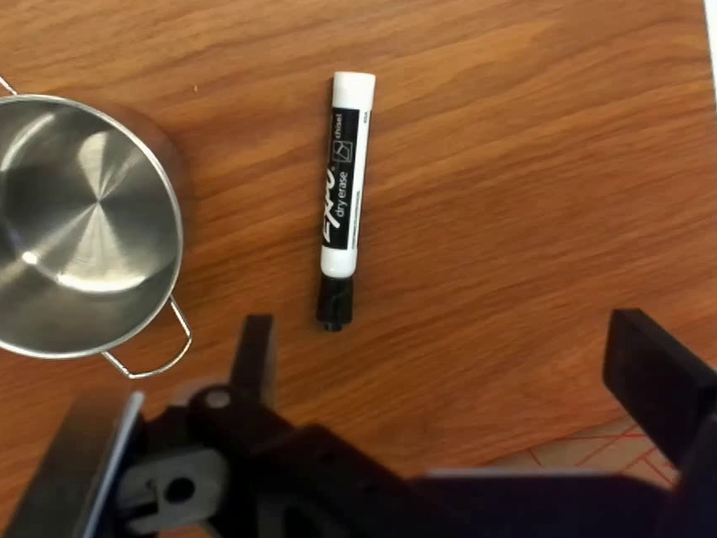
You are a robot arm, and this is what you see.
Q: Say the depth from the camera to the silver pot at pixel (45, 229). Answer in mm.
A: About 280 millimetres from the camera.
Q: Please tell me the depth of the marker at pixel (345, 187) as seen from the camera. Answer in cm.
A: 28.0 centimetres, roughly.
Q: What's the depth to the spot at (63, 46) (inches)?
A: It's about 10.2 inches away.
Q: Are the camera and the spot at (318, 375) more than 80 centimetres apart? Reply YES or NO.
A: NO.
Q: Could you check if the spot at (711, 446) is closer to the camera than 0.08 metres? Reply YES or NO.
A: NO.
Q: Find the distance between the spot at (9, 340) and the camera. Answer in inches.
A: Around 9.1 inches.
